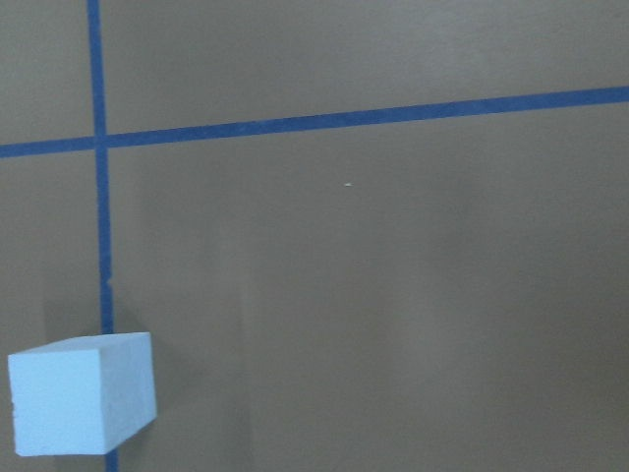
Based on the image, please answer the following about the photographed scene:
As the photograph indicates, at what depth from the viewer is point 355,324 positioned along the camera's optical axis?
0.985ft

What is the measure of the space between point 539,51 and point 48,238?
362 mm

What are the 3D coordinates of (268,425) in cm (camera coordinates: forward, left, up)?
(30.5, 3.1, -12.9)

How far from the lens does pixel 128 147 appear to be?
0.33 metres

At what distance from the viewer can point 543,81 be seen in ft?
0.95

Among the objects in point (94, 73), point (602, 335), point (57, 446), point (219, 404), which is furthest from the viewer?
point (94, 73)

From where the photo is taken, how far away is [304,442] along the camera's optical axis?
0.990ft

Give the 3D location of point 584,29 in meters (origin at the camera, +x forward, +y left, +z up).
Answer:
(0.289, -0.173, 0.131)

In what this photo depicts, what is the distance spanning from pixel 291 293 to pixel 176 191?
10.9 centimetres

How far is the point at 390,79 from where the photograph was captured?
30.3cm

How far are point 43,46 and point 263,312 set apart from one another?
0.871 ft

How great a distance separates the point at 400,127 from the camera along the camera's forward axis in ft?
0.99

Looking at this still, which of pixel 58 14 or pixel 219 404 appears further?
pixel 58 14

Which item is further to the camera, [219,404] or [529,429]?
[219,404]

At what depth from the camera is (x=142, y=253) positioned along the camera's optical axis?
32.1 cm

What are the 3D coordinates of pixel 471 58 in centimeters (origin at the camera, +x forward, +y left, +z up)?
(29.6, -10.2, 11.5)

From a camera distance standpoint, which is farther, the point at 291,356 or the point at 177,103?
the point at 177,103

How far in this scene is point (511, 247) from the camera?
0.945 feet

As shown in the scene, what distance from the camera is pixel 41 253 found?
0.33 meters

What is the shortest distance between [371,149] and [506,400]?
0.597 ft

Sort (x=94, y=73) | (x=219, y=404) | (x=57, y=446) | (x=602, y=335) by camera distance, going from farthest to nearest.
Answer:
(x=94, y=73), (x=219, y=404), (x=602, y=335), (x=57, y=446)

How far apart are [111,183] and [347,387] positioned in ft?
0.72

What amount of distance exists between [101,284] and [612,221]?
0.34 metres
